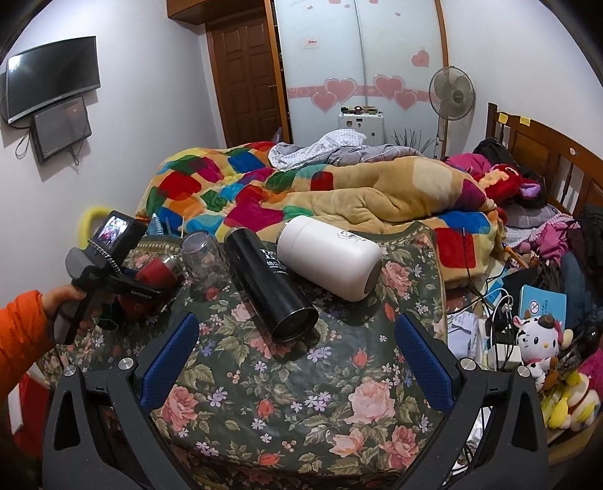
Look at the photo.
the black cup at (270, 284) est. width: 6.1 cm
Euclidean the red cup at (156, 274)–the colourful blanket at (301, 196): 50.9 cm
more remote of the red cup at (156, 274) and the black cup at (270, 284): the red cup
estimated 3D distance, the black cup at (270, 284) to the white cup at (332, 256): 8.2 cm
